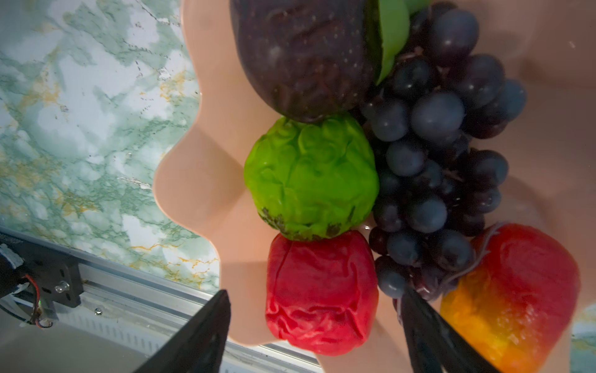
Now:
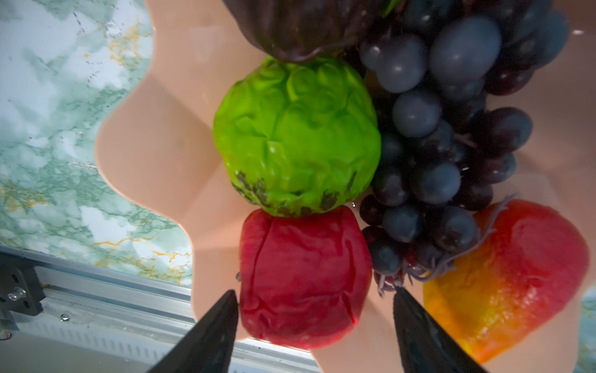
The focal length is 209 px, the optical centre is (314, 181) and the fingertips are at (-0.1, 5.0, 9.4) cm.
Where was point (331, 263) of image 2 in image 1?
[337, 282]
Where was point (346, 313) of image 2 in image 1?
[351, 326]
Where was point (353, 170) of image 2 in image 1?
[352, 205]
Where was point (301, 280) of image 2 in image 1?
[312, 294]
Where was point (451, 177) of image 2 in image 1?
[438, 210]
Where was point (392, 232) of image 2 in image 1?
[394, 255]
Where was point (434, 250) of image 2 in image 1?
[437, 270]
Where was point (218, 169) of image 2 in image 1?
[244, 195]
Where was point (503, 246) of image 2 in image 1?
[496, 267]
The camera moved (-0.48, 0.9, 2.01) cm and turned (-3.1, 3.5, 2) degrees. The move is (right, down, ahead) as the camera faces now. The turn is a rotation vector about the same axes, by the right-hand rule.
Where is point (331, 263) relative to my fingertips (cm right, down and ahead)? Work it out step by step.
Match in image 1: (337, 282)
Lens distortion: small
With the camera's turn undone = (337, 282) rotated by (3.1, -3.5, -2) degrees = (327, 267)
Parallax in x = 327 - 331 = -4 px, too small to triangulate
Depth by eye ≈ 8.2 cm
Right of the camera ≈ 0.7 cm
Down from the camera ≈ 3.0 cm
From the fingertips = (right, down, depth) - fingertips = (0.7, 3.0, 8.2) - (-0.1, 5.0, 9.4) = (0.8, -2.0, -1.2) cm
If I closed now, would that point be between the fingertips? no
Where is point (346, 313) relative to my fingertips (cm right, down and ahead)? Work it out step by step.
Match in image 1: (351, 326)
Lens distortion: small
With the camera's turn undone = (351, 326) rotated by (3.1, -3.5, -2) degrees = (342, 308)
Parallax in y = 308 - 313 = -5 px, too small to triangulate
Depth by eye ≈ 8.2 cm
Right of the camera ≈ 1.2 cm
Down from the camera ≈ 4.9 cm
From the fingertips = (right, down, depth) - fingertips = (1.2, 4.9, 8.2) - (-0.1, 5.0, 9.4) = (1.3, -0.1, -1.2) cm
If I closed now, would that point be between the fingertips? yes
